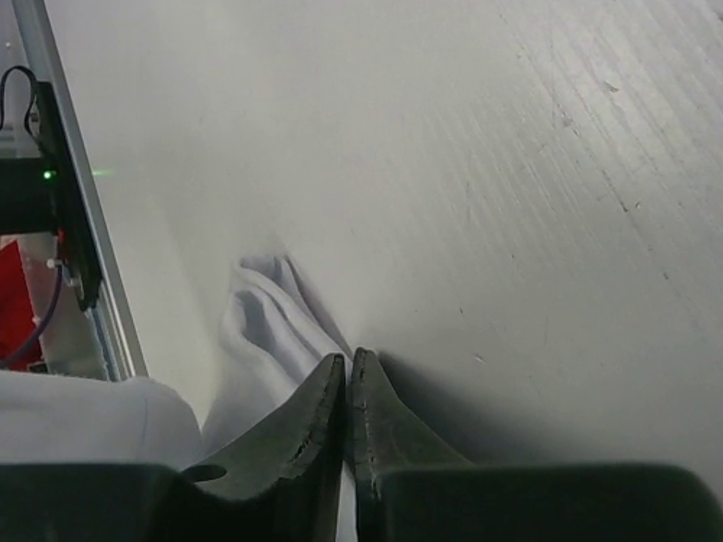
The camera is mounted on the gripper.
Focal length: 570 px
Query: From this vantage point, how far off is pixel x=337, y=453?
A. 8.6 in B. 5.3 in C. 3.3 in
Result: C
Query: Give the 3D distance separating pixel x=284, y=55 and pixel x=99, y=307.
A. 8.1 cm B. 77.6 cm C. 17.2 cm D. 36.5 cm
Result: D
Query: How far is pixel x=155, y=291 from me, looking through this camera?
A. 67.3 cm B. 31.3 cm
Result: B
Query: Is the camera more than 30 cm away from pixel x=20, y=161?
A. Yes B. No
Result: A
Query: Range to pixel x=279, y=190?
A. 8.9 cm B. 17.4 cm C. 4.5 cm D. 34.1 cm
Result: B
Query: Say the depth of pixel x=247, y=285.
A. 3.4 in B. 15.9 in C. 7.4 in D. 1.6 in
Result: C
